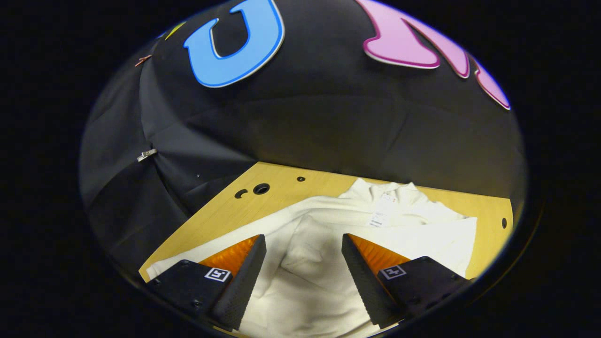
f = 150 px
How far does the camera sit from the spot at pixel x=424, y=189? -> Close to 0.313 m.
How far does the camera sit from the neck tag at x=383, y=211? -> Close to 0.284 m.
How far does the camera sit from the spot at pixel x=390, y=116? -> Close to 0.216 m.
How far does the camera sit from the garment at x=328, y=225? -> Close to 0.268 m.
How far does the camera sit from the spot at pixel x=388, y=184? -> Close to 0.351 m.
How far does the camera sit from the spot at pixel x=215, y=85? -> Close to 0.246 m.
